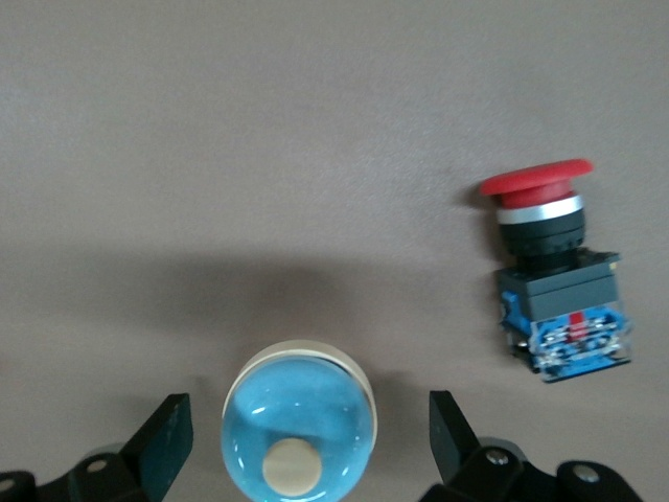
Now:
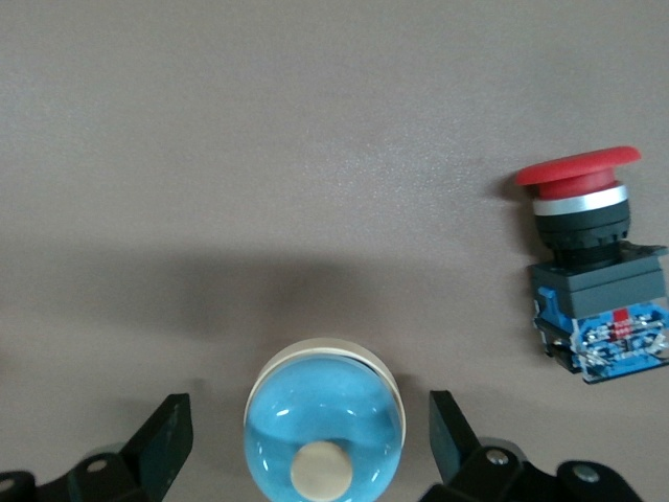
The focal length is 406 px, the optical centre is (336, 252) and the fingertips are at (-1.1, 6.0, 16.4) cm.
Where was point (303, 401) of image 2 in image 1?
[277, 400]
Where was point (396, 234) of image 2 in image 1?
[369, 241]
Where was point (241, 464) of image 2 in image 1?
[221, 462]
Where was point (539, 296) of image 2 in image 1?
[504, 300]
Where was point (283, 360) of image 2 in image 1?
[260, 361]
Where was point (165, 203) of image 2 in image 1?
[147, 211]
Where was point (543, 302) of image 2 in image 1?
[508, 306]
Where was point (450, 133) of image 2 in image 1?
[419, 144]
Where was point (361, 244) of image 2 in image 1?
[335, 250]
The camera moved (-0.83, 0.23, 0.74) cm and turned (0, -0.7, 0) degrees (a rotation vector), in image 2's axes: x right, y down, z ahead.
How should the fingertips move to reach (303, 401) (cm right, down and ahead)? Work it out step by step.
Same point in image 1: (277, 400)
Lens distortion: small
Corrected for the turn = (277, 400) rotated by (0, 0.7, 0) degrees = (282, 400)
Shift in x = 282 − 303 = -21 px
Pixels from centre = 282 − 336 = -54 px
Depth = (focal length × move right − pixels from centre × move ahead) ÷ shift = (406 × (-0.83) − (-54) × 0.74) ÷ (-21) = (-336.98 − (-39.96)) ÷ (-21) = -297.02 ÷ (-21) = 14.1 cm
Right of the camera = (x − centre x) × depth ÷ focal length = (303 − 336) × 14.1 ÷ 406 = -1.1 cm
Down from the camera = (y − centre y) × depth ÷ focal length = (401 − 252) × 14.1 ÷ 406 = 5.2 cm
From the fingertips = (right, down, depth) − fingertips = (-1.1, 5.2, 14.1) − (-1.1, 6.0, 16.4) = (0.0, -0.8, -2.3) cm
Would the fingertips close on that exact spot? maybe
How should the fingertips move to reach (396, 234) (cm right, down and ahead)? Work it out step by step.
Same point in image 1: (369, 241)
Lens distortion: small
Corrected for the turn = (369, 241) rotated by (0, 0.7, 0) degrees = (374, 241)
Shift in x = 374 − 396 = -22 px
Pixels from centre = 374 − 336 = 38 px
Depth = (focal length × move right − pixels from centre × move ahead) ÷ shift = (406 × (-0.83) − 38 × 0.74) ÷ (-22) = (-336.98 − 28.12) ÷ (-22) = -365.1 ÷ (-22) = 16.6 cm
Right of the camera = (x − centre x) × depth ÷ focal length = (396 − 336) × 16.6 ÷ 406 = 2.5 cm
Down from the camera = (y − centre y) × depth ÷ focal length = (234 − 252) × 16.6 ÷ 406 = -0.7 cm
From the fingertips = (right, down, depth) − fingertips = (2.5, -0.7, 16.6) − (-1.1, 6.0, 16.4) = (3.6, -6.7, 0.2) cm
Would the fingertips close on that exact spot? no
